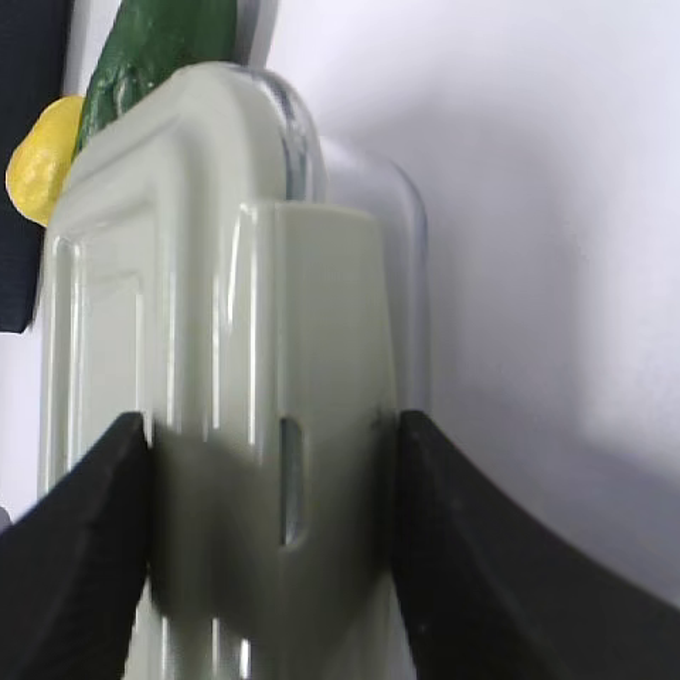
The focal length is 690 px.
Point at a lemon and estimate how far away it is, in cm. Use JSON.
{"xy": [40, 162], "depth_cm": 28.3}
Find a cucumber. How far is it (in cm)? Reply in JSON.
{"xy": [159, 36], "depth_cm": 21.1}
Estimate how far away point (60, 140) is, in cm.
27.8
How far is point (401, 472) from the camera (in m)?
0.104
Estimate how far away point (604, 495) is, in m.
0.116
